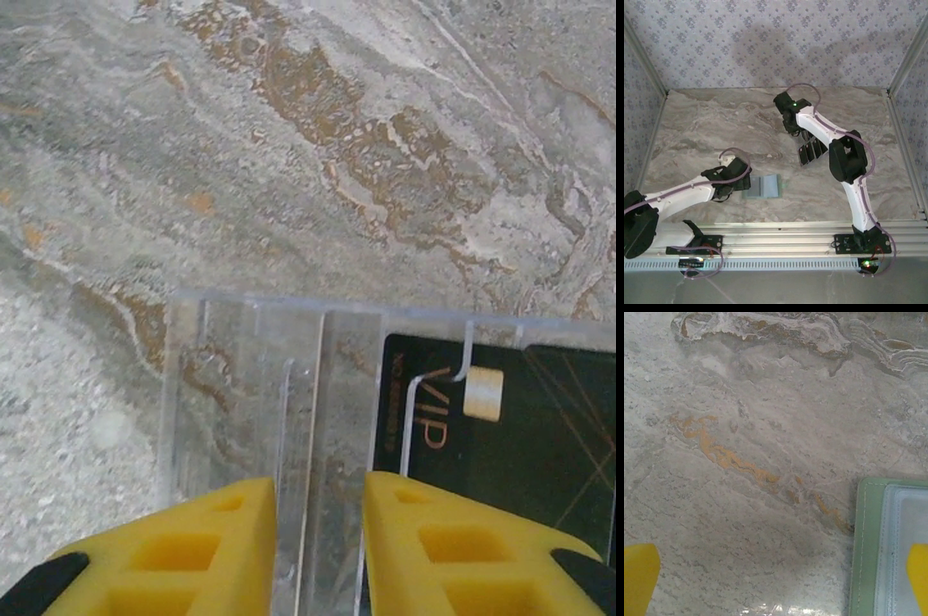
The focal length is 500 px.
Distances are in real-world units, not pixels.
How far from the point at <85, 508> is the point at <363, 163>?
The point at <363, 163> and the point at <85, 508> sit about 14.3 centimetres from each other.
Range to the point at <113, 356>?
From the lens, the point at <113, 356> is about 15.2 centimetres away.
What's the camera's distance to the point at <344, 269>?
The estimated depth of the point at <344, 269> from the camera is 17.5 centimetres.
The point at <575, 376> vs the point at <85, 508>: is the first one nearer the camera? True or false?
true
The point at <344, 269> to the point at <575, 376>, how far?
As the crow flies, the point at <344, 269> to the point at <575, 376> is 8.9 centimetres.
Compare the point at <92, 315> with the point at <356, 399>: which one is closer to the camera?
Of the point at <92, 315> and the point at <356, 399>, the lower depth value goes to the point at <92, 315>.
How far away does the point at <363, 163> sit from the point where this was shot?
Looking through the camera, the point at <363, 163> is about 17.5 centimetres away.
